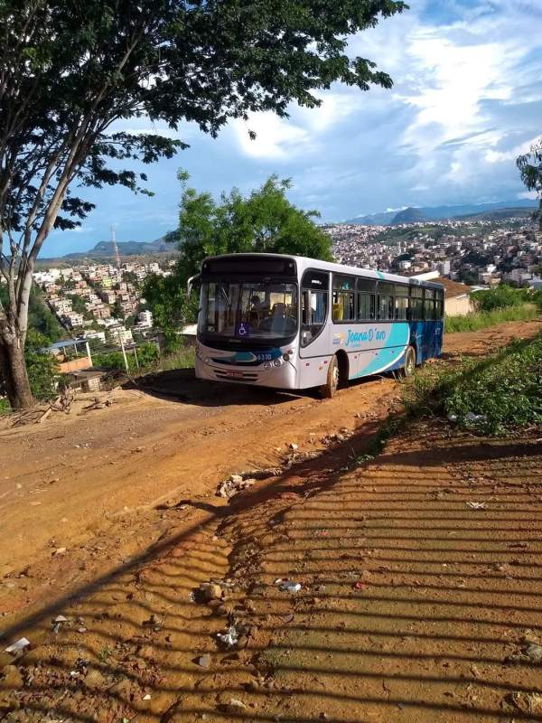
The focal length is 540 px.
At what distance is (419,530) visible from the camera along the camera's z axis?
402 centimetres

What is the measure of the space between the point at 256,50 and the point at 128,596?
11.0 m

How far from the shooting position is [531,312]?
35.5m

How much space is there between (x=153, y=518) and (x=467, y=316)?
3219 cm

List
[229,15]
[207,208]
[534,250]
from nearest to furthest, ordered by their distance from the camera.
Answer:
[229,15]
[207,208]
[534,250]

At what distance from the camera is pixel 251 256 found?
34.0ft

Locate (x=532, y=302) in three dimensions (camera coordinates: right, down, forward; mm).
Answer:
(18238, -4126, 37812)

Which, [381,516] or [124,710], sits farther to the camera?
[381,516]

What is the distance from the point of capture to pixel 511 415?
6.01 m

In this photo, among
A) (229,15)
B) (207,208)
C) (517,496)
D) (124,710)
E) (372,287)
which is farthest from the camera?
(207,208)

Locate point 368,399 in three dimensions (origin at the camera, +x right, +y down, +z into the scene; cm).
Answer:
(205, 79, 1145)

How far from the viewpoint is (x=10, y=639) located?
141 inches

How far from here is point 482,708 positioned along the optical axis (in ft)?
7.85

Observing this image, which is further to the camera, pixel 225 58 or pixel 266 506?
pixel 225 58

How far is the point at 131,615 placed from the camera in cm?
358

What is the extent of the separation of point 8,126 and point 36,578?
32.6 feet

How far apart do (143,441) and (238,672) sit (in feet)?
18.5

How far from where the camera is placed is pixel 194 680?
9.52 feet

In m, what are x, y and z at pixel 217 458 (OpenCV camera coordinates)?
(-0.72, 1.30, 7.26)

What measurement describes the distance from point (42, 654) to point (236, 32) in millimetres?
11589

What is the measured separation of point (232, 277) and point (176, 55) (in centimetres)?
532

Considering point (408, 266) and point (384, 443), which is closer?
point (384, 443)

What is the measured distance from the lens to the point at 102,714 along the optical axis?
279 cm
